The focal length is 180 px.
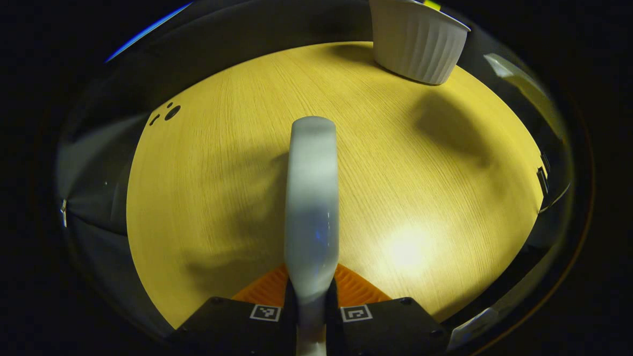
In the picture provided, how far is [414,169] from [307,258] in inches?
6.40

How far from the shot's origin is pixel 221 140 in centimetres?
21.8

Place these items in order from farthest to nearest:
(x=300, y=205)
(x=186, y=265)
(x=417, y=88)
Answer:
(x=417, y=88) > (x=186, y=265) > (x=300, y=205)

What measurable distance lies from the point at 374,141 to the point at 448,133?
0.133 metres

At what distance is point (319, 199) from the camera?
0.339 ft

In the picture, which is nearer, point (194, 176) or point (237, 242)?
point (237, 242)

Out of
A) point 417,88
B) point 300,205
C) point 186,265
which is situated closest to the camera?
point 300,205

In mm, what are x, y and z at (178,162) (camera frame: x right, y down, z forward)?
(-223, -32, 214)

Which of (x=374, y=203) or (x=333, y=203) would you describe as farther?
(x=374, y=203)

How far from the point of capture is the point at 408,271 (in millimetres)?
136

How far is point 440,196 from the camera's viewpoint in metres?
0.162

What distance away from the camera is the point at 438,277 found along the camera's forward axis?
12.6 cm

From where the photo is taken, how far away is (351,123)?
8.19 inches

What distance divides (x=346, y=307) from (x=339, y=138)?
0.190 meters

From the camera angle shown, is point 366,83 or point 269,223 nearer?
point 269,223

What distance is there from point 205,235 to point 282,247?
0.332 feet

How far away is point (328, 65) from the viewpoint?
27.2 cm

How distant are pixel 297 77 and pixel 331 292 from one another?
0.340m

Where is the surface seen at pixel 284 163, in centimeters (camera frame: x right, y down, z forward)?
(-3.7, -1.9, 19.4)

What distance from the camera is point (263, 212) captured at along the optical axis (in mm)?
174

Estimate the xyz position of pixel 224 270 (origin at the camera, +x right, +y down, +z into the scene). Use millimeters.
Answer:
(-105, 120, 151)

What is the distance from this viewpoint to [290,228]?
0.099 meters

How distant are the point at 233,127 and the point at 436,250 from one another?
32.1 centimetres
